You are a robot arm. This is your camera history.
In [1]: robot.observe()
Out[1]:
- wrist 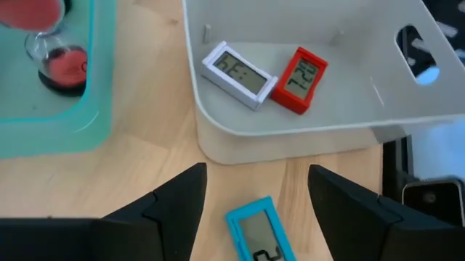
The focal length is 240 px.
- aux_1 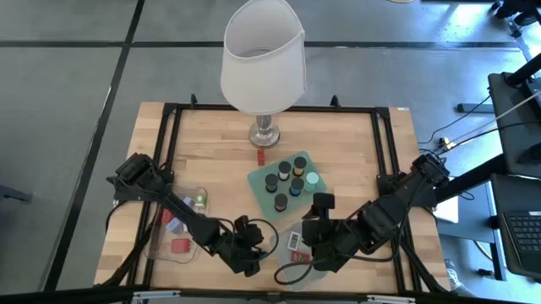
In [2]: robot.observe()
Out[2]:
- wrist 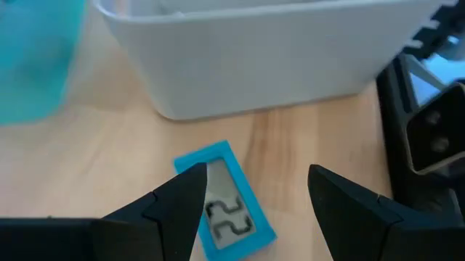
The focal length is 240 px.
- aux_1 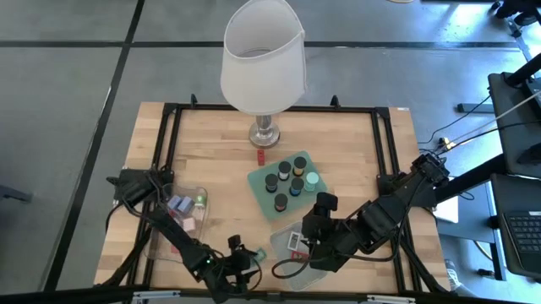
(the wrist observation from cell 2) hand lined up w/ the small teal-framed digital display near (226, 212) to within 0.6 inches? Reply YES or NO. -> NO
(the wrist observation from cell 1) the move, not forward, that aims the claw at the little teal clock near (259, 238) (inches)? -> Right by 0.3 inches, down by 2.7 inches
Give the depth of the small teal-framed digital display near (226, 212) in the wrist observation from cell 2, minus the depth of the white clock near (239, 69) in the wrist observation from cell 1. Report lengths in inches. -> -3.4 inches
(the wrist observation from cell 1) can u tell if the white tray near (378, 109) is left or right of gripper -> Right
